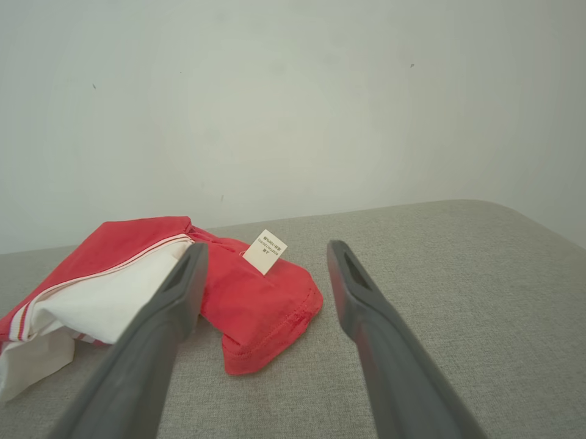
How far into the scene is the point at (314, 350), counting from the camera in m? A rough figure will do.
Somewhere near 0.23 m.
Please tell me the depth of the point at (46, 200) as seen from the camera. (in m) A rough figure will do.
0.62 m or so.
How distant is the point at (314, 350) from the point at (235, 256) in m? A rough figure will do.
~0.10 m
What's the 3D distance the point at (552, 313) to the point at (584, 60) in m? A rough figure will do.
My estimate is 0.56 m.
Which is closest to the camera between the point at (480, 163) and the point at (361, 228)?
Should be the point at (361, 228).
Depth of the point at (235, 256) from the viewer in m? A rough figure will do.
It's 0.26 m away.
